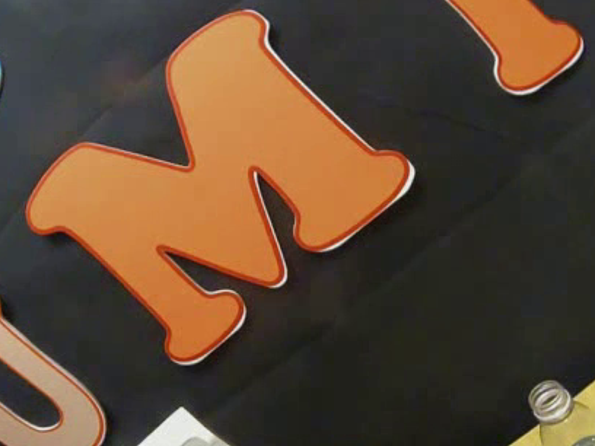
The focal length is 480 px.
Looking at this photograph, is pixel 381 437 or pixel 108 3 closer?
pixel 108 3

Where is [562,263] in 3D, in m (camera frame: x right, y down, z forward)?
(0.313, 0.039, 0.490)

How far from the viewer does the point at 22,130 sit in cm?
46.4

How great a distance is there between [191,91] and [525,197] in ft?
1.25

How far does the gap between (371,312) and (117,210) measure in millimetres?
304

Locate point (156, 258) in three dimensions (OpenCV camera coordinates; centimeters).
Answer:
(-15.1, 4.0, 48.6)

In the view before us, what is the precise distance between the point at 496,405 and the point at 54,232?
1.932 feet

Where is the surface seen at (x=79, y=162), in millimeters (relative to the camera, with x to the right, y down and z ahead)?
(-235, -85, 470)

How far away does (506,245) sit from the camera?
1.606ft

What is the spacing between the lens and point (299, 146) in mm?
477

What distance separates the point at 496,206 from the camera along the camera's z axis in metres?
0.48

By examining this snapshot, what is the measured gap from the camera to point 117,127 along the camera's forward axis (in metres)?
0.47

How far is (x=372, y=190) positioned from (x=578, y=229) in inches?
10.04

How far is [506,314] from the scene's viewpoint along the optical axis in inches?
19.63

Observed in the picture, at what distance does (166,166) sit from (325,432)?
0.40m

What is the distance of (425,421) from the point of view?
0.51 metres

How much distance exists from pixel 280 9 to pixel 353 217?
0.27 m

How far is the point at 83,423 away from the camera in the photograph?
510mm

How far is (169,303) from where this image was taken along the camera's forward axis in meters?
0.49
